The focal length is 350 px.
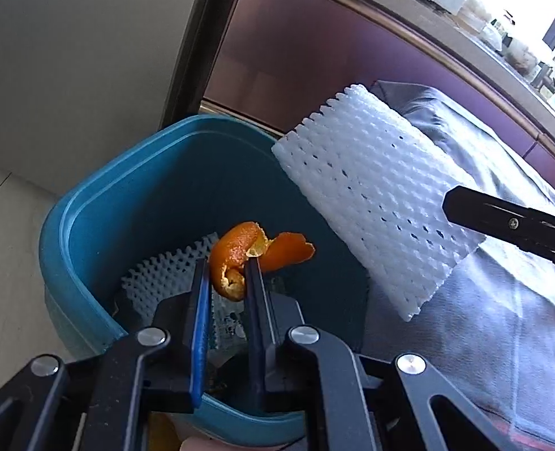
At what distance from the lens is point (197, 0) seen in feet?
1.432

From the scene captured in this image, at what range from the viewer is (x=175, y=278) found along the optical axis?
0.977ft

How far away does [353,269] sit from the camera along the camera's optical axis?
0.251 meters

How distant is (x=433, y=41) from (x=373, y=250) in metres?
0.554

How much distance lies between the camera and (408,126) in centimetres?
18.3

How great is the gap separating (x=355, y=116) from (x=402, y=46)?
472 mm

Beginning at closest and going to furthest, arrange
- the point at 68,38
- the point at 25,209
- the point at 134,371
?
the point at 134,371, the point at 68,38, the point at 25,209

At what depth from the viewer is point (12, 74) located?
531mm

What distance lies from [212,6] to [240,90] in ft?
0.579

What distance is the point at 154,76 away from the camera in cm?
53.5

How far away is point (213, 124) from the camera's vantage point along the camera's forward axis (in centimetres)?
26.0

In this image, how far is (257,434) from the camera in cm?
14.0

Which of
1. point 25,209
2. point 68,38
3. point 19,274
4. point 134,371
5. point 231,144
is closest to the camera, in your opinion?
point 134,371

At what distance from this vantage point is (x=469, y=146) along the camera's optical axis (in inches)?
12.45

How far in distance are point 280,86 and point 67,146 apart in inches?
19.43

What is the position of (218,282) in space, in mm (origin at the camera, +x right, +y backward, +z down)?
(-20, -120, 20)

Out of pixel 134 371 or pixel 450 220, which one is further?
pixel 450 220

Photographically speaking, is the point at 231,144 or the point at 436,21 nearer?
the point at 231,144

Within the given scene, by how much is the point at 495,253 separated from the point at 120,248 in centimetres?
29.3

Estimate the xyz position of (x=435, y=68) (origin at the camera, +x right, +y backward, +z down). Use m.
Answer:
(0.306, -0.557, -0.277)

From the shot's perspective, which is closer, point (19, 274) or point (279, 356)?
point (279, 356)

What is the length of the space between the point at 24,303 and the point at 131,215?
2.223 feet

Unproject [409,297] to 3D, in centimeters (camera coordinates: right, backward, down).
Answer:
(6.3, -15.6, 3.5)
